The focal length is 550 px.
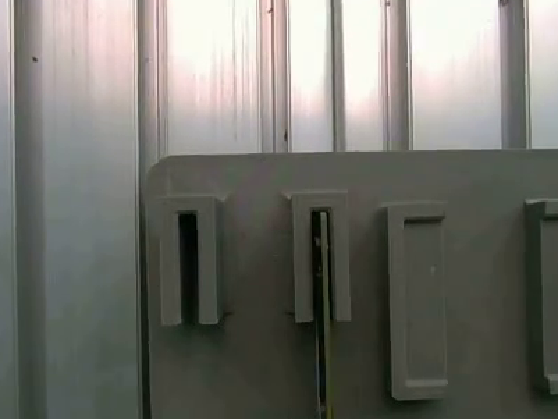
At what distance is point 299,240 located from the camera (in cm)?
15.1

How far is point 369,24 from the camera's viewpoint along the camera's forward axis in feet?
0.604

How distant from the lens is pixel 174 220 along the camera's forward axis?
0.148 metres

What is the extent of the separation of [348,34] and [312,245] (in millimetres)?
76

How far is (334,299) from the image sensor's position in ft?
0.487

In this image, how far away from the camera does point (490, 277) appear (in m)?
0.170

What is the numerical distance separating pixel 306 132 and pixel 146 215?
0.188ft

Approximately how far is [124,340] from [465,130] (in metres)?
0.130

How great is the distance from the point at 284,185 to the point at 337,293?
0.132 ft

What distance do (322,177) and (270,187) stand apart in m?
0.016

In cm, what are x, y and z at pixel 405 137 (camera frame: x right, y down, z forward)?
(4.2, -2.4, 18.2)

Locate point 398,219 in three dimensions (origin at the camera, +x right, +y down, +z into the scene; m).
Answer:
(0.035, 0.003, 0.161)

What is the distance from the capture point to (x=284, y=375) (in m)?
0.168

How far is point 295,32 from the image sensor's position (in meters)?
0.184

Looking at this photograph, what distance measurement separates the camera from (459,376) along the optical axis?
16.9cm

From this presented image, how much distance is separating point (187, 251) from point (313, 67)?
0.075m

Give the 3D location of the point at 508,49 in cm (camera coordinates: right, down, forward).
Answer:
(7.8, -5.4, 18.7)

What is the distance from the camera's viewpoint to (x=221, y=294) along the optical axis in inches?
6.47
